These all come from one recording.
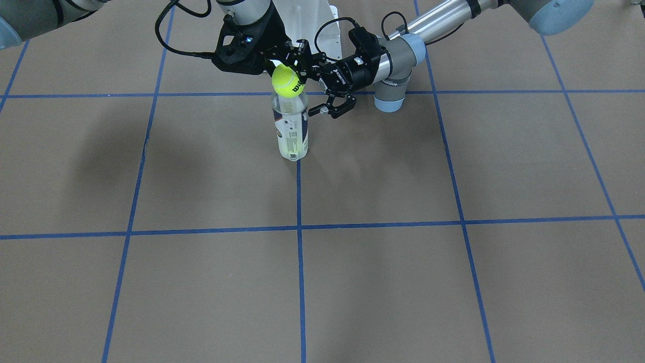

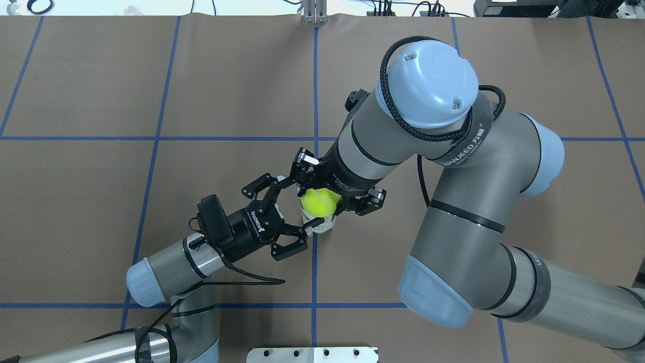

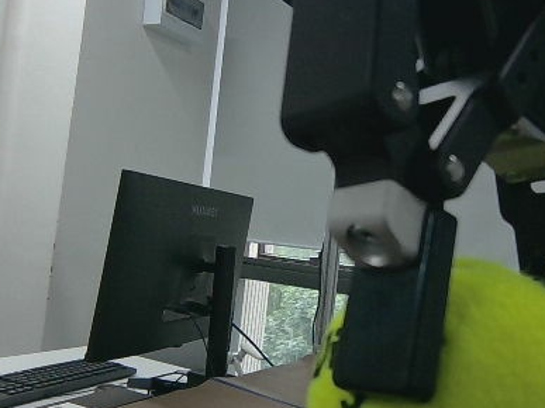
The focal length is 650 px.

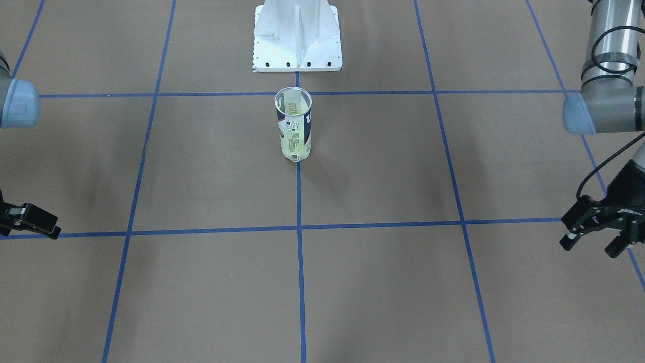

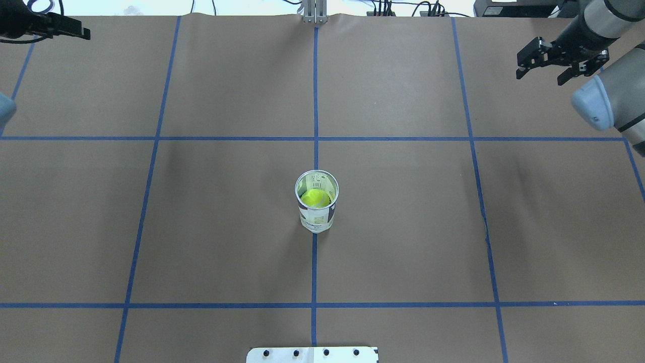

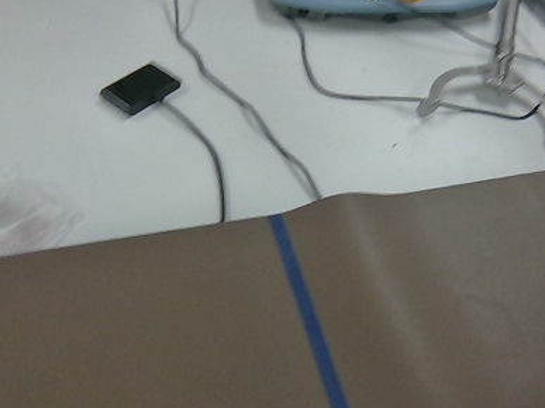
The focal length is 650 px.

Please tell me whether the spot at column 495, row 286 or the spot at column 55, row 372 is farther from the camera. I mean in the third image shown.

the spot at column 55, row 372

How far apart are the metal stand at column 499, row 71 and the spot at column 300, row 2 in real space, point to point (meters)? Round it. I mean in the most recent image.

0.2 m

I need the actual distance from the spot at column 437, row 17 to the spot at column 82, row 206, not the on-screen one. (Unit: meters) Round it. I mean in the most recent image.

0.5 m

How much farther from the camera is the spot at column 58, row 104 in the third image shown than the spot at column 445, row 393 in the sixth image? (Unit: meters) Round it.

2.1 m

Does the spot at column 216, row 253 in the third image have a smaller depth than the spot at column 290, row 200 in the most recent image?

no

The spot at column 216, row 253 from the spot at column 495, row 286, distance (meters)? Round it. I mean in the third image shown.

1.2 m

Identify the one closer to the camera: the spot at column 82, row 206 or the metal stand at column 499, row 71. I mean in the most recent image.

the spot at column 82, row 206

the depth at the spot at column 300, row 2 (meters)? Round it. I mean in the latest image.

0.7 m

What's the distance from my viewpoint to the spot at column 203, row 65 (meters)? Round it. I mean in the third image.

3.1 m

